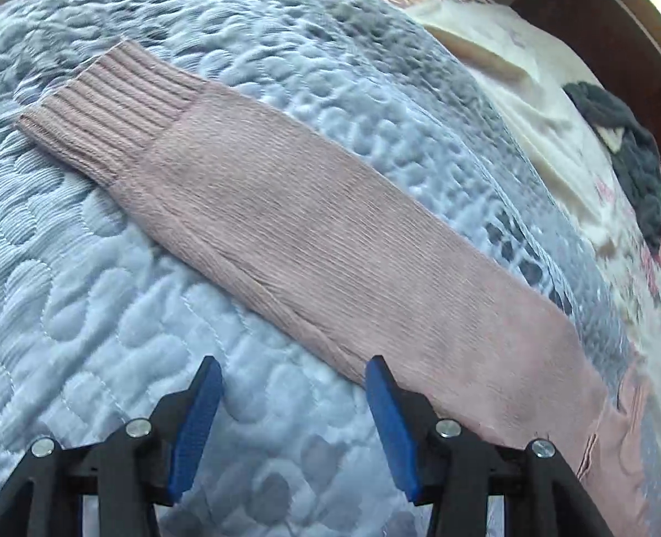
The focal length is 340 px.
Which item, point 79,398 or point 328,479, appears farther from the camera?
point 328,479

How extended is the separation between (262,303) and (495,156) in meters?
0.320

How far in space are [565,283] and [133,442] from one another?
0.352 metres

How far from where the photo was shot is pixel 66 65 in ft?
0.409

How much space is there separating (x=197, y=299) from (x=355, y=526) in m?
0.122

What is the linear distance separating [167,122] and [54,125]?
0.205ft

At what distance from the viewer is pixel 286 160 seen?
18.0 cm

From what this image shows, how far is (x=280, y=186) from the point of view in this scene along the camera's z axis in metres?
0.173

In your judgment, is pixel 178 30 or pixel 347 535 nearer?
pixel 347 535

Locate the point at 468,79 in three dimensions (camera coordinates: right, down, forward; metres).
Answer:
(0.171, -0.227, 0.338)

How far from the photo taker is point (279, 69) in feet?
0.646

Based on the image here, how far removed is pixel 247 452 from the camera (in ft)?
0.374

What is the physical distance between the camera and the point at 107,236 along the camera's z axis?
0.120 meters

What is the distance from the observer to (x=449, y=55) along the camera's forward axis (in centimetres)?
33.8

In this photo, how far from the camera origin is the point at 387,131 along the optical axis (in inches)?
8.76

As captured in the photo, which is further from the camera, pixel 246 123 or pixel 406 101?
pixel 406 101

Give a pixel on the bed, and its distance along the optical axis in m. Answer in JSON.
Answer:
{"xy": [15, 306], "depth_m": 0.087}

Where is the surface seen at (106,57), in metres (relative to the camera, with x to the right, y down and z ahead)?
(-0.128, -0.129, 0.139)

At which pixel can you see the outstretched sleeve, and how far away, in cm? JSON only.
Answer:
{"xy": [291, 228], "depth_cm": 16.7}
